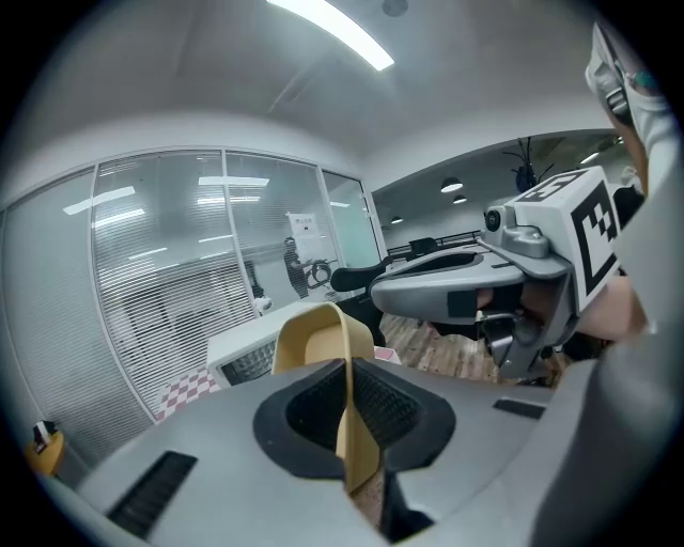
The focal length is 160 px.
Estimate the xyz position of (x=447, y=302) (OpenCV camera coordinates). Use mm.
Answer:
(60, 16, 83)

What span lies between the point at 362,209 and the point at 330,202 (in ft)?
2.321

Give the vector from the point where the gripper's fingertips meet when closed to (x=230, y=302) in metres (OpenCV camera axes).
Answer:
(-0.844, 0.155, 0.927)

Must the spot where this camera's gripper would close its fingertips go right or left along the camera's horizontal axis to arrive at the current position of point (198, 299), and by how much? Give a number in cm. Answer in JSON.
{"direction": "left", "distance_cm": 100.5}

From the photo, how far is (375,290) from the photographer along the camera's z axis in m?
0.116

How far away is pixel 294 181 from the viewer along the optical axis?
1.551 meters

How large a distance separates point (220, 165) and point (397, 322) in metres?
2.824

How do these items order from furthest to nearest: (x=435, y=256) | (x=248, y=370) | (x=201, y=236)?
(x=201, y=236) > (x=248, y=370) > (x=435, y=256)

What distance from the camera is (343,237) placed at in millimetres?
2033

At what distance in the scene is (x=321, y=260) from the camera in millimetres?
1717

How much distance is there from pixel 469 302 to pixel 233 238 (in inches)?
55.50

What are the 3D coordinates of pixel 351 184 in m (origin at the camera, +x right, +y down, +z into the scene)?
(0.112, -1.411, 2.318)

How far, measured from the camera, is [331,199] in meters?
1.958

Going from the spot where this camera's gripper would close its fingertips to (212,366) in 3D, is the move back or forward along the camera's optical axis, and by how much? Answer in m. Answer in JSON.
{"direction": "forward", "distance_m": 0.186}

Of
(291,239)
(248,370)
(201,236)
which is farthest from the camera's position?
(291,239)

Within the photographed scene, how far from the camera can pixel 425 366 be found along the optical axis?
4.248 ft

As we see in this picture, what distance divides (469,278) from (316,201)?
1.912 m

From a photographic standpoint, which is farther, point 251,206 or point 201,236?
point 251,206

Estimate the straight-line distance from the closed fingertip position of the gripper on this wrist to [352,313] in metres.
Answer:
0.775

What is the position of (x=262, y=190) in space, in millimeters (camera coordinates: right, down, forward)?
(-747, -772, 1290)

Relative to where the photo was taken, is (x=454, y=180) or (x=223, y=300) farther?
(x=454, y=180)

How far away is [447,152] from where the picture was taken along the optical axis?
165.5 centimetres

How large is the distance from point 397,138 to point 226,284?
2.981 metres

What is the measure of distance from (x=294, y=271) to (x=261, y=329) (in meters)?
1.037

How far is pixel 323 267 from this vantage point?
1.729m

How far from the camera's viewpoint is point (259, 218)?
4.134 ft

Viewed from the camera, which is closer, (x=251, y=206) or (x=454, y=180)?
(x=251, y=206)
